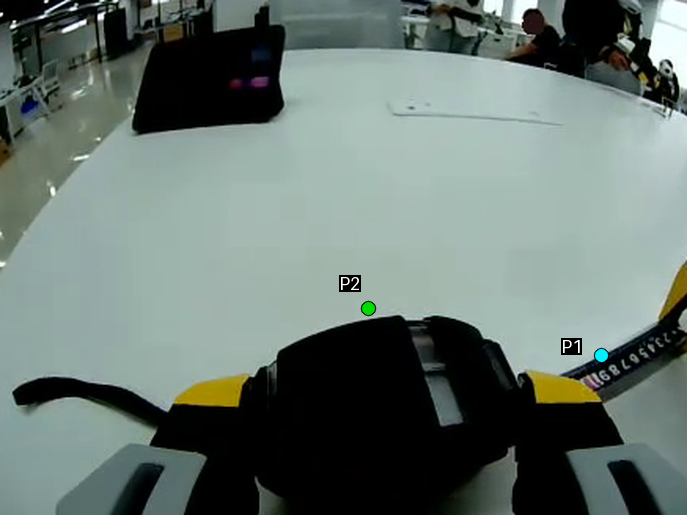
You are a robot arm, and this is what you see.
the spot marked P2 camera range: 19.5 cm.
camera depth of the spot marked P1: 15.4 cm.
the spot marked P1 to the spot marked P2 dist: 15.1 cm.
